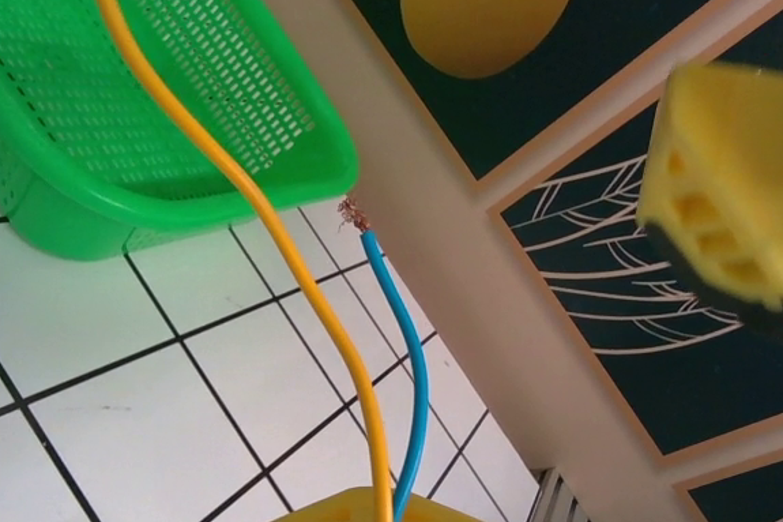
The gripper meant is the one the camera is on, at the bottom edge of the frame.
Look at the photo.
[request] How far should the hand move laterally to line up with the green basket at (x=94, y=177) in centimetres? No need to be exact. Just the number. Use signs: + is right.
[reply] -12
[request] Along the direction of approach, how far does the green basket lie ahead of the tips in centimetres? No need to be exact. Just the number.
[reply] 16
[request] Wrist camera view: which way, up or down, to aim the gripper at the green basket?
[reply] up
